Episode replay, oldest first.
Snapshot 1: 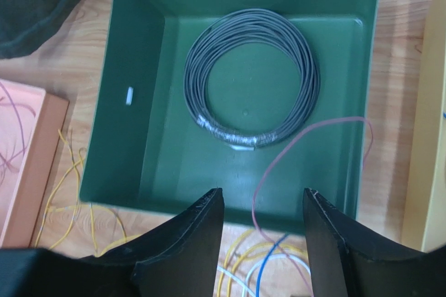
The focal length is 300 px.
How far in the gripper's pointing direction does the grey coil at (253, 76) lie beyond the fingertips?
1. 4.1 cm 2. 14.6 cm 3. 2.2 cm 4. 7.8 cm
2
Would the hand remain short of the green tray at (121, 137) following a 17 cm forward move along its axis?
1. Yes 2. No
2
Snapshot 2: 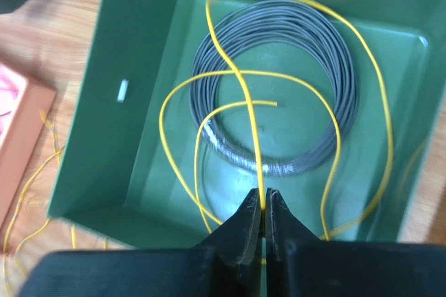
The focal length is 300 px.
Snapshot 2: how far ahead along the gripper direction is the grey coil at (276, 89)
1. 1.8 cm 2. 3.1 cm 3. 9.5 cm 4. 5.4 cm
3
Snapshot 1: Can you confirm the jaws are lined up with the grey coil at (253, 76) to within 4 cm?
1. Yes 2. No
1
